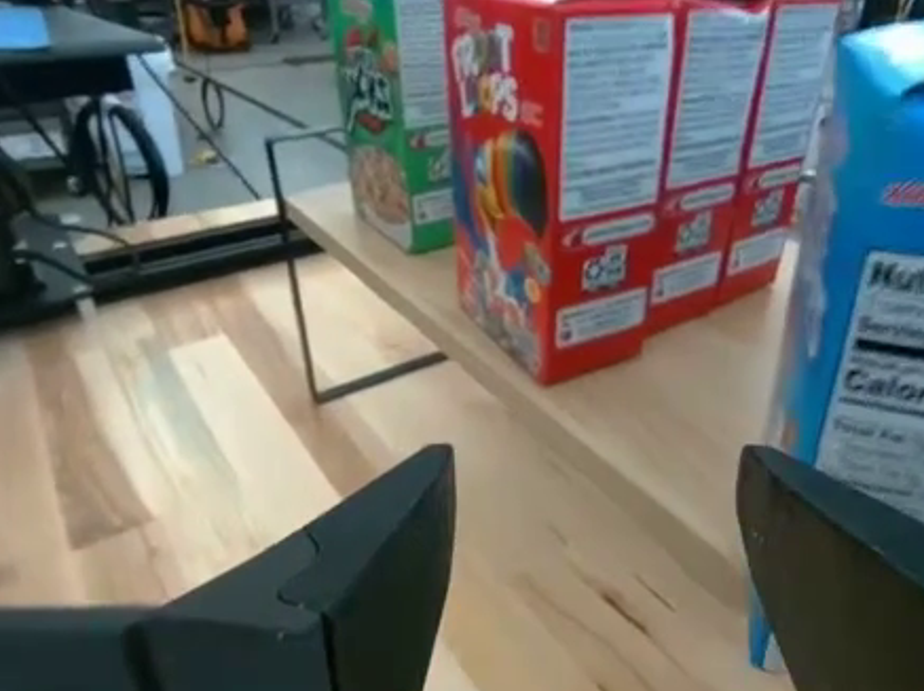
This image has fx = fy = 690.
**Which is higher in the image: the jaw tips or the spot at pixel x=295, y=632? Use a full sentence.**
In the image, the jaw tips appear higher than the spot at pixel x=295, y=632.

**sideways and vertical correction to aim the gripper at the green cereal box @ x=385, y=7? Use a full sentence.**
In the plane at right angles to the fingers, the tool must move to align with the green cereal box @ x=385, y=7 by 7.4 cm to the left and 9.3 cm up.

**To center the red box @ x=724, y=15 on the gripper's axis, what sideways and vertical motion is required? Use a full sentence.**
To center the red box @ x=724, y=15 on the tool axis, the gripper moves 4.8 cm to the right and 8.2 cm up.

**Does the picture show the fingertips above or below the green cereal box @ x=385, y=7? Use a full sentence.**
In the picture, the fingertips are below the green cereal box @ x=385, y=7.

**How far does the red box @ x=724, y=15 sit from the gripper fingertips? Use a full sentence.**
Distance from the claw tips to the red box @ x=724, y=15 is estimated at 17.4 cm.

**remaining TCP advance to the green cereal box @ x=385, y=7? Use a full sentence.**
Along the gripper's pointing direction, the green cereal box @ x=385, y=7 lies ahead of the fingertips by 21.6 cm.

